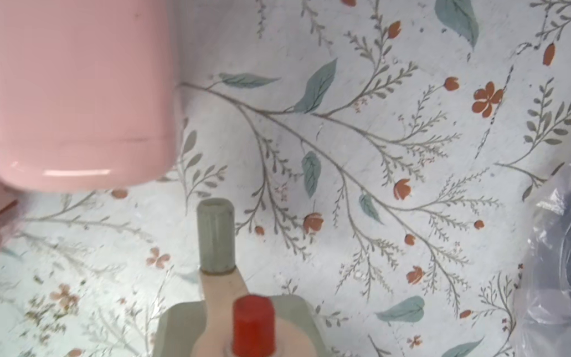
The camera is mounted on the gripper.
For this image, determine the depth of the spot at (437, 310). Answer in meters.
about 0.239 m
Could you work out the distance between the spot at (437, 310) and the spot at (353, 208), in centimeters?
about 9.3 cm
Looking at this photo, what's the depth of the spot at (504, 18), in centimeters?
about 20.0 cm
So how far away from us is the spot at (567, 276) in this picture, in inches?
about 8.0 in
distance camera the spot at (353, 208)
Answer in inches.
about 8.3 in
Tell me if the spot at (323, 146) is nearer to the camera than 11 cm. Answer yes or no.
no
